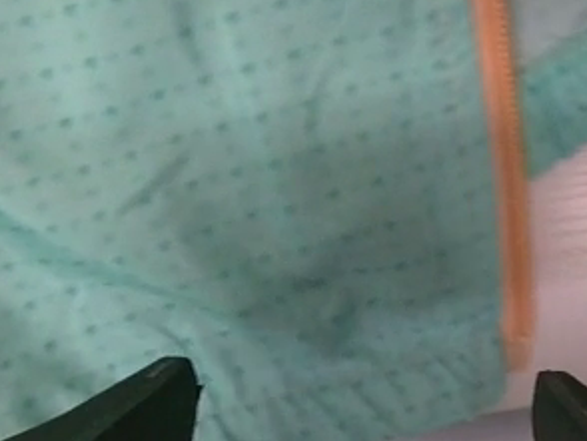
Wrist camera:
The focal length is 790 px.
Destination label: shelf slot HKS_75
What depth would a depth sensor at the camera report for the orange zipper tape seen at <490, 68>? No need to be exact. 0.16 m
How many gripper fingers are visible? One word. Two
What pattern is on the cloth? It has rows of small, darker dots or dashes.
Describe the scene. A wrinkled, light teal piece of fabric fills most of the view, with an orange strip along its right side. A pale pinkish surface shows at the right, and dark gripper parts poke in at the bottom. The image is somewhat blurry.
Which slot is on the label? The label gives shelf slot HKS_75.
